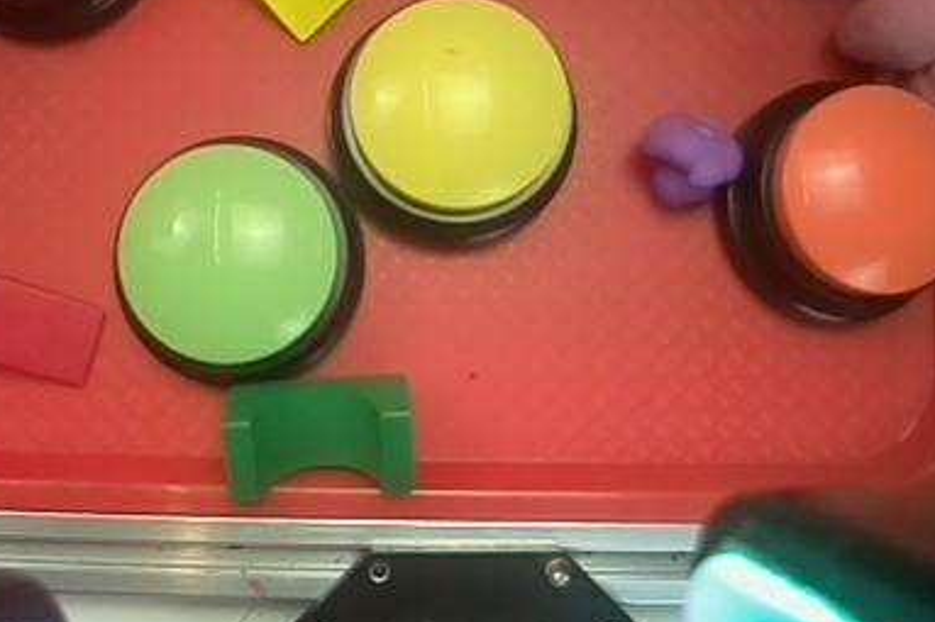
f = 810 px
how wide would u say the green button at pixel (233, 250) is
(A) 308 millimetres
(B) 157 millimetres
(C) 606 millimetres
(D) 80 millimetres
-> (D) 80 millimetres
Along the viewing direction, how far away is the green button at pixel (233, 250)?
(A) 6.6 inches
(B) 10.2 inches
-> (B) 10.2 inches
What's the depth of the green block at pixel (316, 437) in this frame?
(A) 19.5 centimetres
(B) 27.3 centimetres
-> (B) 27.3 centimetres
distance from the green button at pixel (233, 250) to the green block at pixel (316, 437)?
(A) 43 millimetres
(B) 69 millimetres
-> (B) 69 millimetres
